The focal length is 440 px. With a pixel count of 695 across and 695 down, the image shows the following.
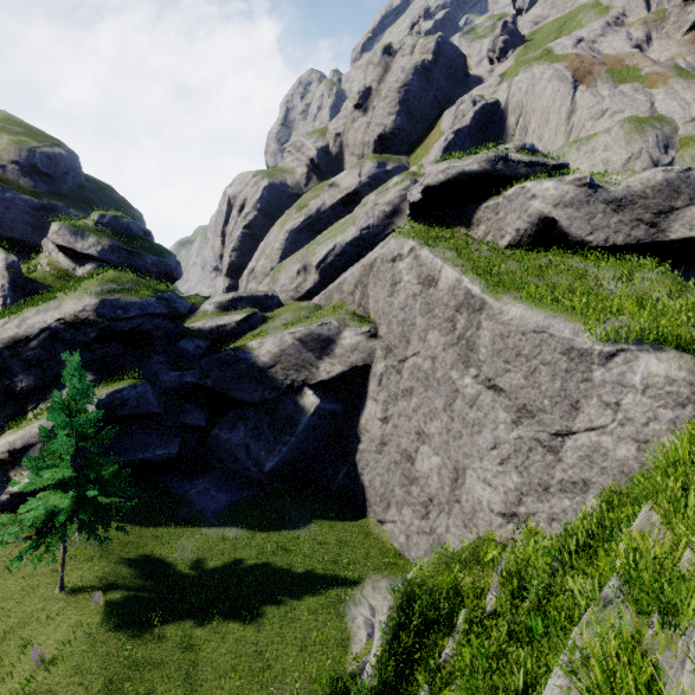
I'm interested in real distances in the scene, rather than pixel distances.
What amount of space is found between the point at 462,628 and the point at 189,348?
2125 centimetres

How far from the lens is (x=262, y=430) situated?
30.9 metres

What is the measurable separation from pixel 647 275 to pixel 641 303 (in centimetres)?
380

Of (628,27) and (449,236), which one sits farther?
(628,27)

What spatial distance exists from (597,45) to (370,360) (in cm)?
5119

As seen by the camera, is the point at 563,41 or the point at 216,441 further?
the point at 563,41

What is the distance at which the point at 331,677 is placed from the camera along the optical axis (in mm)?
15495

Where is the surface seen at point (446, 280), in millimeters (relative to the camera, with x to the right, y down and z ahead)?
(5222, -3577, 22762)

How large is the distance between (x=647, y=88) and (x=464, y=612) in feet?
161

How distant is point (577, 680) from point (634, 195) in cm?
2462

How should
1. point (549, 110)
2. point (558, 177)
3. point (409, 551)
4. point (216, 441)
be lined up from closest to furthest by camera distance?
1. point (558, 177)
2. point (409, 551)
3. point (216, 441)
4. point (549, 110)

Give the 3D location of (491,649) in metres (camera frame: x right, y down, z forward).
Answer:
(3.19, 6.59, 10.18)

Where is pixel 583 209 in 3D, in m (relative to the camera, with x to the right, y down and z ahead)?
(12.70, -7.48, 22.92)

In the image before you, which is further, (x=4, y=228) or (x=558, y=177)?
(x=4, y=228)

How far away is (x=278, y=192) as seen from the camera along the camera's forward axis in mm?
63600

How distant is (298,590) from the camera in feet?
75.2

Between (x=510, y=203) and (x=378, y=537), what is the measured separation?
21171 millimetres

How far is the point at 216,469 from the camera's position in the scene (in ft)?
111

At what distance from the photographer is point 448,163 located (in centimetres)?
2606

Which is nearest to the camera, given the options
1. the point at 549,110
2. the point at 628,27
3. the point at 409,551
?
the point at 409,551

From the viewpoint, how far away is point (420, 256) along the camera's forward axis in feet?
82.1

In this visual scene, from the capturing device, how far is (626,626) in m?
5.64

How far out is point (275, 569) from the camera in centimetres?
2415
